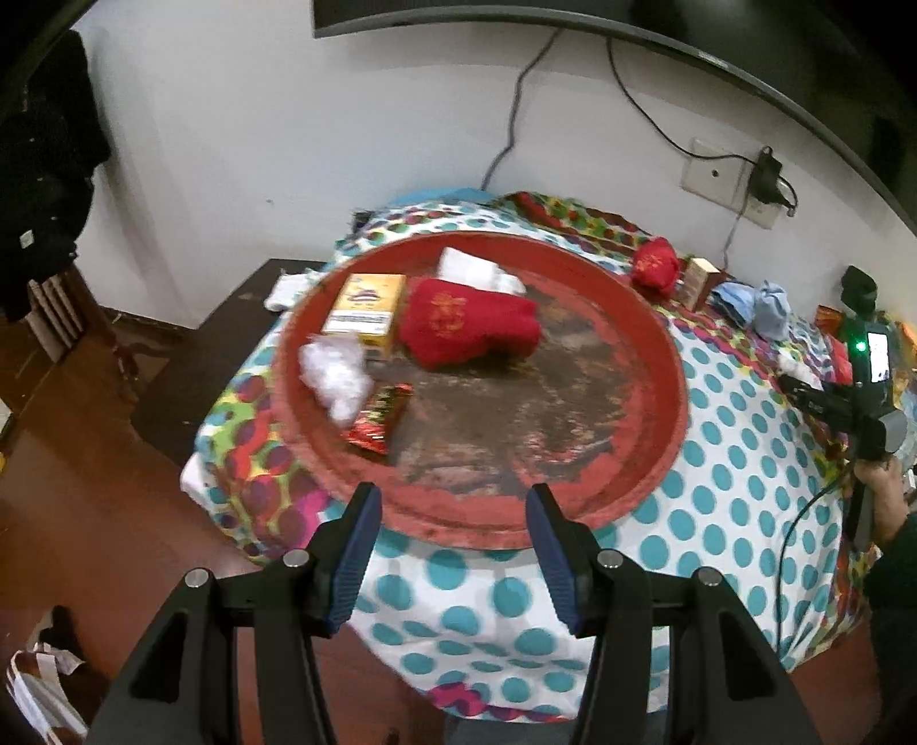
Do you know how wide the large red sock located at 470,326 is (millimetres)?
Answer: 59
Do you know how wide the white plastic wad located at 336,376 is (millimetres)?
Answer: 43
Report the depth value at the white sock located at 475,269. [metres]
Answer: 0.293
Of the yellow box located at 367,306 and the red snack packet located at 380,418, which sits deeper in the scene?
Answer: yellow box
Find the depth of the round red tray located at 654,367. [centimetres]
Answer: 27.3
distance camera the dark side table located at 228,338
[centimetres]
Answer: 52.0
